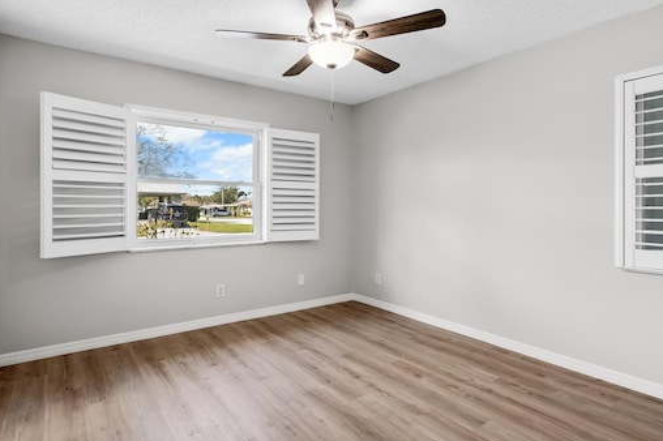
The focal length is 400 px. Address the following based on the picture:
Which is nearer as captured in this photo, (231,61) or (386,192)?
(231,61)

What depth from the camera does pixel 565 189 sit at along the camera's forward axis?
10.0ft

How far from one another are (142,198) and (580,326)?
151 inches

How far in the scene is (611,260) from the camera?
9.18 feet

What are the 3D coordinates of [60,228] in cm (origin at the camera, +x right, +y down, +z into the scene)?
(-207, 7, 311)

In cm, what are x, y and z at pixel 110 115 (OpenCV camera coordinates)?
(-179, -85, 330)

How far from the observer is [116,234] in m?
3.36

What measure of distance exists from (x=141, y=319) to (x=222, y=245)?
995mm

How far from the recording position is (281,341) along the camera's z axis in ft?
11.9

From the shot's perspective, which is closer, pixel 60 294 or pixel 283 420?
pixel 283 420

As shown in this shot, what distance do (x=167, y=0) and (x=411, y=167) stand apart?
2.73 metres

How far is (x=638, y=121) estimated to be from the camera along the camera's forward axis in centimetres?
268

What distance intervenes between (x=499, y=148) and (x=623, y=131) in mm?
945

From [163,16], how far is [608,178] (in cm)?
327

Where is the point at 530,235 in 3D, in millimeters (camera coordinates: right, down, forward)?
(1629, 123, 3286)

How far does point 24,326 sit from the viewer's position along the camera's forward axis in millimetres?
3143

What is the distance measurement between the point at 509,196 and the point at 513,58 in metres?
1.16

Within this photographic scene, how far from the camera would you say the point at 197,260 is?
13.1 ft

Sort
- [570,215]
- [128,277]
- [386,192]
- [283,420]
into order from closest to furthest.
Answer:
[283,420] < [570,215] < [128,277] < [386,192]

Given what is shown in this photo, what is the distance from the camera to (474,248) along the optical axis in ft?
12.2

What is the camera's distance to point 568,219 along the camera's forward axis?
304cm

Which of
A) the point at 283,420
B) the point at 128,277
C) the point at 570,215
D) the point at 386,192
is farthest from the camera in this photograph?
the point at 386,192

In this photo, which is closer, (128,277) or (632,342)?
(632,342)
